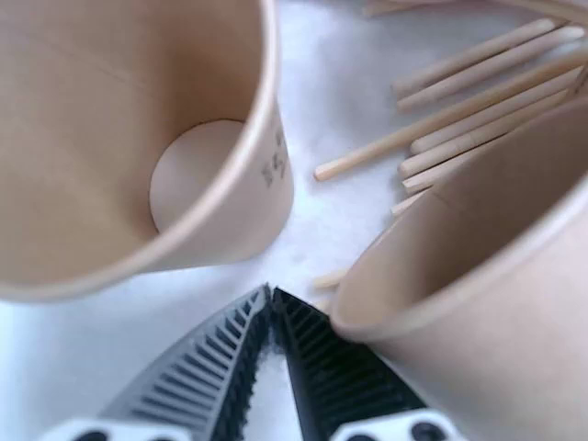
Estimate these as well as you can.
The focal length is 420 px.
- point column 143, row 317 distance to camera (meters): 0.138
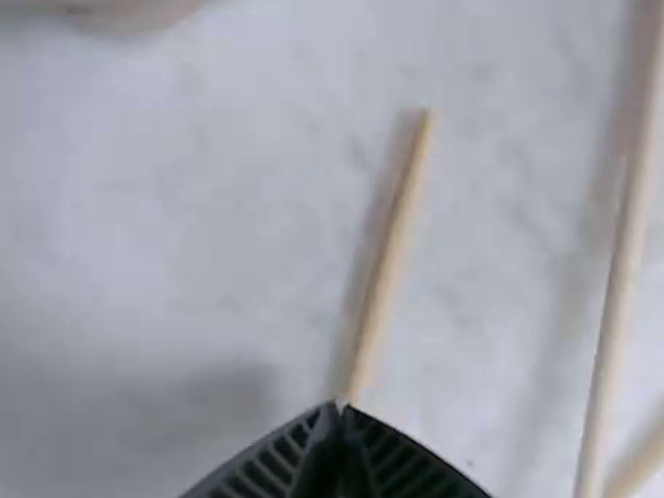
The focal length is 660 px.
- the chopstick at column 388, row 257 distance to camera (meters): 0.128
